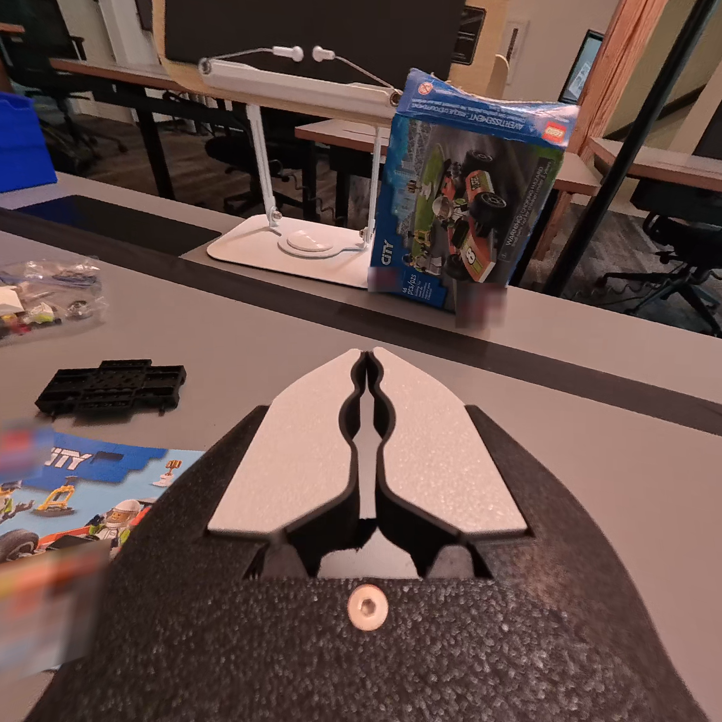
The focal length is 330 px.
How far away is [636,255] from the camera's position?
106.09 inches

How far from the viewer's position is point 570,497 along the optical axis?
0.07 m

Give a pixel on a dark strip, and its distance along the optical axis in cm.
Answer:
(572, 385), 29.7 cm

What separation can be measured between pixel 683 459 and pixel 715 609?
111 millimetres

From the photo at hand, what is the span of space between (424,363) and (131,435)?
22.7cm

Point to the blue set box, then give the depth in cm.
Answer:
(469, 192), 29.4 cm

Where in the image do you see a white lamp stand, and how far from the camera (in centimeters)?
[297,243], 44.1 centimeters

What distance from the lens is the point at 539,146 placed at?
26.0 cm

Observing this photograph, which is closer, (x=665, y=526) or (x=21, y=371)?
(x=665, y=526)

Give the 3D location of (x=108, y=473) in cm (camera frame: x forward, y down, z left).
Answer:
(19.5, 6.6, 14.7)

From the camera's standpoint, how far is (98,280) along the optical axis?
34.8 cm

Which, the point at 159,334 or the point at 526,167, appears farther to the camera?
the point at 159,334

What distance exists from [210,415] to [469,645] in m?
0.23

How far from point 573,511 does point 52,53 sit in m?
4.67

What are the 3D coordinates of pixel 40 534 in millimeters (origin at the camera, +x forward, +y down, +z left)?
(167, 87, 160)

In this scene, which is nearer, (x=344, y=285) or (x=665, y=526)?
(x=665, y=526)

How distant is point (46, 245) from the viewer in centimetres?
39.2

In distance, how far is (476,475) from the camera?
73mm

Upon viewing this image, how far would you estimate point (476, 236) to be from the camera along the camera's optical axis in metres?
0.31

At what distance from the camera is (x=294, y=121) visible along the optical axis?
5.157 ft

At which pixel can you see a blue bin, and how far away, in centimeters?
[5, 141], 47.4 centimeters
